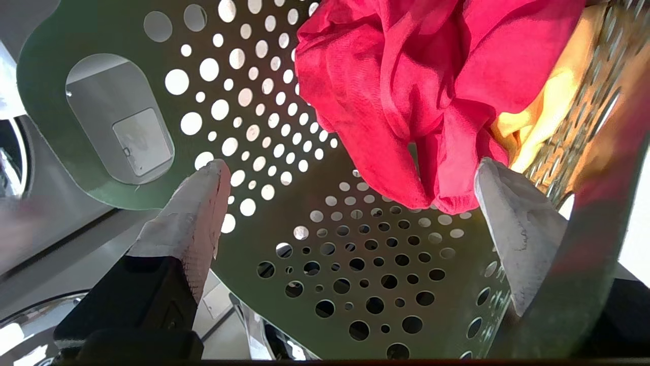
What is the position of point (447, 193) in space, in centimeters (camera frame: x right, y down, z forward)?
(9.5, 0.8, 25.9)

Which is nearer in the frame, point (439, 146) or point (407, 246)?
point (439, 146)

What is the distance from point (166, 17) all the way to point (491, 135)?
0.820ft

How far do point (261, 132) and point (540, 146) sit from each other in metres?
0.253

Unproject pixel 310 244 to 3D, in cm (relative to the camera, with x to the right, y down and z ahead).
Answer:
(-1.9, 6.9, 37.1)

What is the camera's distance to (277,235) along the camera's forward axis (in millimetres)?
372

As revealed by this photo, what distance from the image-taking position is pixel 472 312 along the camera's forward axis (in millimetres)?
298

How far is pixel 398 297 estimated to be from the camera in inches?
12.59

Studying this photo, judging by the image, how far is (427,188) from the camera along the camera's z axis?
0.868 feet

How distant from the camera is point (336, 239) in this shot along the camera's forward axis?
37.4 centimetres

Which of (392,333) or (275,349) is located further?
(275,349)

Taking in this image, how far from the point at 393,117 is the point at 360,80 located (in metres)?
0.035

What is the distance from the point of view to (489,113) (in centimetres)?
22.6

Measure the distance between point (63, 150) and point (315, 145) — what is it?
25.3 cm

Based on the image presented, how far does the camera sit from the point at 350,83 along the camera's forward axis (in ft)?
0.768

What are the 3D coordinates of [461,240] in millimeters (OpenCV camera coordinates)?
(147, 62, 356)

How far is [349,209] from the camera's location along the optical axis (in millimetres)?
401

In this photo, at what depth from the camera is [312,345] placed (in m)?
0.293

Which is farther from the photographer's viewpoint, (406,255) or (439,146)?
(406,255)

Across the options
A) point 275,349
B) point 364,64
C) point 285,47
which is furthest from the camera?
point 275,349

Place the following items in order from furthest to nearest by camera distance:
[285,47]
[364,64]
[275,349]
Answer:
1. [275,349]
2. [285,47]
3. [364,64]

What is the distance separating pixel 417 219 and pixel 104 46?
332 mm

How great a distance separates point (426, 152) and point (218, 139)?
0.186 m
